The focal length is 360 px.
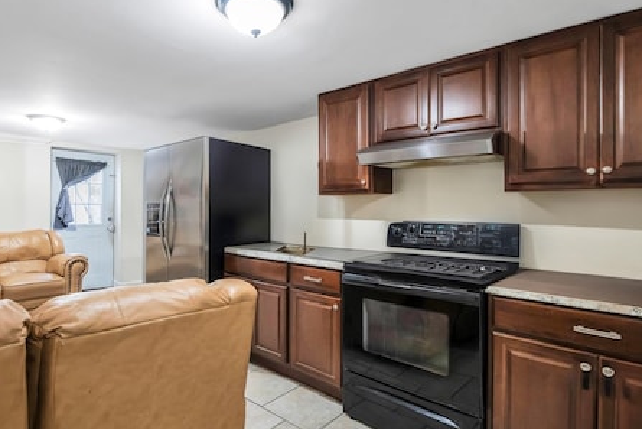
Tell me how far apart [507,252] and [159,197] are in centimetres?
298

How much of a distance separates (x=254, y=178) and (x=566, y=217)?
2.44 m

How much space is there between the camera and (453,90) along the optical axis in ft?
7.61

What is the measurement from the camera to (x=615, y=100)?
1899 millimetres

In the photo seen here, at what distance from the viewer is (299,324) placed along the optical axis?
2640mm

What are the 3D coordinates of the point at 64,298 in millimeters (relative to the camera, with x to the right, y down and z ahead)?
(-763, 248, 991)

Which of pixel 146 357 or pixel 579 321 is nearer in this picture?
pixel 146 357

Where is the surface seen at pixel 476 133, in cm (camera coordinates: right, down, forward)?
(87, -47, 222)

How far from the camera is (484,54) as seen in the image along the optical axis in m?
2.21

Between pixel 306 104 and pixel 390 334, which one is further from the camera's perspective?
pixel 306 104

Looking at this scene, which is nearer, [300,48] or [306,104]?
[300,48]

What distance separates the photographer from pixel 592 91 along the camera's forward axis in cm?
195

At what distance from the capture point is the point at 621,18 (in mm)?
1870

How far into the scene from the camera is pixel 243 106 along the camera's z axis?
10.4ft

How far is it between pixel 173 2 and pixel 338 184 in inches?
65.0

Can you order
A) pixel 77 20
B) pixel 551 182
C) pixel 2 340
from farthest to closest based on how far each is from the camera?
pixel 551 182 > pixel 77 20 > pixel 2 340

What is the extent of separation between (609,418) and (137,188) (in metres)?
5.78

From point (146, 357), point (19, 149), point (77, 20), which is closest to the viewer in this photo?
point (146, 357)

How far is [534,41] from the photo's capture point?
2.07 m

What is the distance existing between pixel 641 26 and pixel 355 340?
6.87ft

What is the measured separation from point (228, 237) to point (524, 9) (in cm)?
257

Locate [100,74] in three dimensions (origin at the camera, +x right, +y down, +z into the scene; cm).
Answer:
(-156, -99, 237)

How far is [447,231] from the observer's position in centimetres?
260
